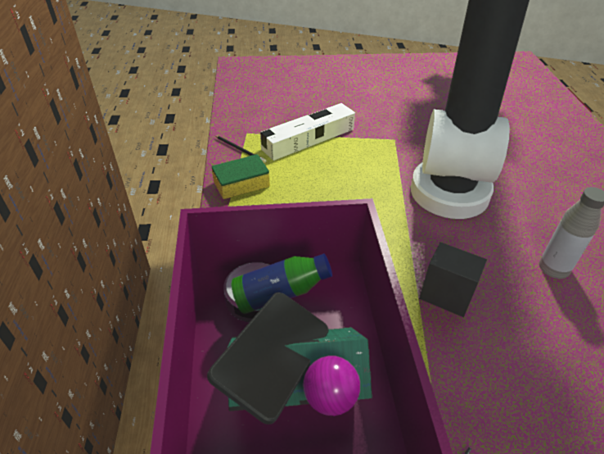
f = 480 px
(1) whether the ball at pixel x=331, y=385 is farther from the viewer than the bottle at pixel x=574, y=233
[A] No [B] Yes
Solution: [A] No
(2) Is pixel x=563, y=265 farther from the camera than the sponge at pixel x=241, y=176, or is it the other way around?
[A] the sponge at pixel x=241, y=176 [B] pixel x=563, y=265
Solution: [A] the sponge at pixel x=241, y=176
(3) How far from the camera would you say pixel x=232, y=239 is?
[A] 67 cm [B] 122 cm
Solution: [A] 67 cm
